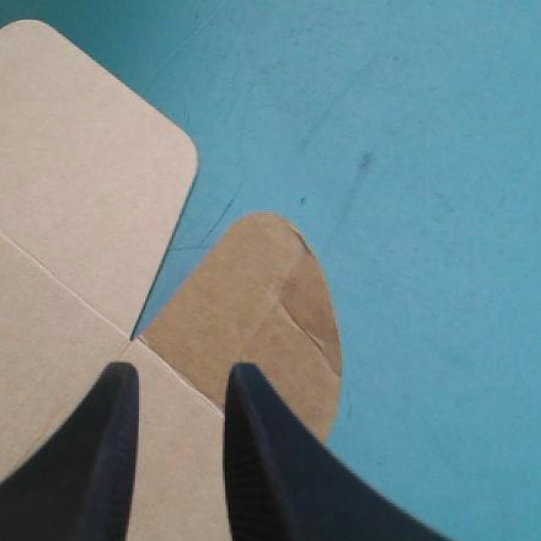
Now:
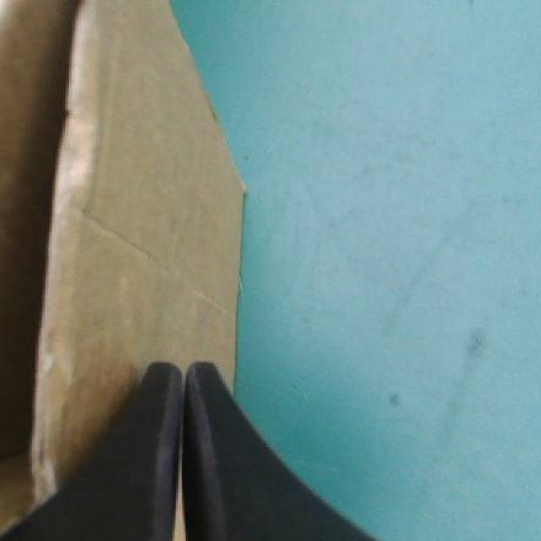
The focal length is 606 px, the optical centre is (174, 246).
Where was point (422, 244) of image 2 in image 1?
[331, 88]
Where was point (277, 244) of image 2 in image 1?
[220, 84]
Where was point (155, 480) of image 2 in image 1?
on the gripper
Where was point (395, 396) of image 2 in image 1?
[304, 199]
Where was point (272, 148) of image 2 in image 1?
[220, 9]
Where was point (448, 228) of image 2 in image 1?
[351, 77]
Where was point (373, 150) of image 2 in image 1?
[299, 16]
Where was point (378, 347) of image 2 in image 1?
[293, 164]
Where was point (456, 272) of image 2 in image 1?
[355, 109]
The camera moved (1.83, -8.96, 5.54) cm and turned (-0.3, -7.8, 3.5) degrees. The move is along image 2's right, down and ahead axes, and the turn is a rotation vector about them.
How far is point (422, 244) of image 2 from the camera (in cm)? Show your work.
In image 1: (331, 88)
Lens distortion: small
Without the rotation = (331, 88) rotated by (0.3, 7.8, -3.5) degrees = (412, 65)
Shift in y = 65 − 244 = -179 px
Pixels from centre = 65 − 246 = -181 px
Depth = (focal length × move down − pixels from centre × move ahead) / shift = (606 × (-8.96) − (-181) × 5.54) / (-179) = (-5429.76 − (-1002.74)) / (-179) = -4427.02 / (-179) = 24.7 cm
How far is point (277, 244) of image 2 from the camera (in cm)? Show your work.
In image 1: (220, 84)
Lens distortion: small
Without the rotation = (220, 84) rotated by (0.3, 7.8, -3.5) degrees = (294, 72)
Shift in y = 72 − 244 = -172 px
Pixels from centre = 72 − 246 = -174 px
Depth = (focal length × move down − pixels from centre × move ahead) / shift = (606 × (-8.96) − (-174) × 5.54) / (-172) = (-5429.76 − (-963.96)) / (-172) = -4465.8 / (-172) = 26.0 cm
